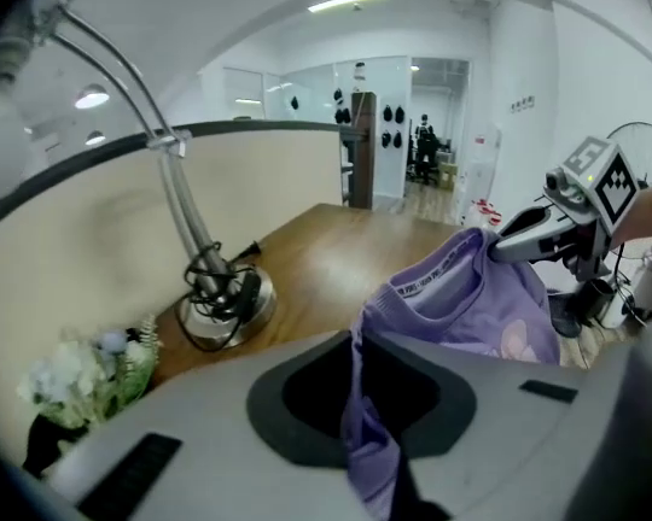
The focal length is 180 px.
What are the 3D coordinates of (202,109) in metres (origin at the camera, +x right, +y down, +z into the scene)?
(-1.906, -2.133, 1.925)

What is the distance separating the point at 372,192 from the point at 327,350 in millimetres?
1480

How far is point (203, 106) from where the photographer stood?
1.920 meters

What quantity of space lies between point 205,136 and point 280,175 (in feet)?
0.708

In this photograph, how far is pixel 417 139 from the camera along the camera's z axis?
306.3cm

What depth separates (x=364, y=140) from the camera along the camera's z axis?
1.085m

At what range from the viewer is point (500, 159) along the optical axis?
121.9 centimetres

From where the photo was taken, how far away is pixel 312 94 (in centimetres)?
260.0

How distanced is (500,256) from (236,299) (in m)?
0.343

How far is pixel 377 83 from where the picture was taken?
203.7 centimetres

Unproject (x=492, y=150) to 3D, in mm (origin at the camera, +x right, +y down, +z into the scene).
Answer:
(1766, -1175, 1266)

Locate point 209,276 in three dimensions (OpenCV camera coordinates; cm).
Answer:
(-15.5, 2.4, 22.8)

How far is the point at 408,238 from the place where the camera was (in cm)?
41.7

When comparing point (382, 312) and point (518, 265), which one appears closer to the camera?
point (382, 312)

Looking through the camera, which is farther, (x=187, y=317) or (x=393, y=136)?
(x=393, y=136)

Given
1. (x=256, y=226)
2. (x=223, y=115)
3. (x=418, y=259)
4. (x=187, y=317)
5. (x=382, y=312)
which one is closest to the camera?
(x=382, y=312)

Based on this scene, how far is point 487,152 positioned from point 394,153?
4.996ft

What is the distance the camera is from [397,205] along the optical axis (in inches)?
102.86

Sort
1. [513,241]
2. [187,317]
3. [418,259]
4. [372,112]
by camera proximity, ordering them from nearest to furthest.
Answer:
[513,241] → [187,317] → [418,259] → [372,112]

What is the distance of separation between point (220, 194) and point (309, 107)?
3.646m

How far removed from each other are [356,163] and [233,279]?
1.109m

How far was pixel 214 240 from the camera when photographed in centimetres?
34.5

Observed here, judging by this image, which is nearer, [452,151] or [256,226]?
[256,226]
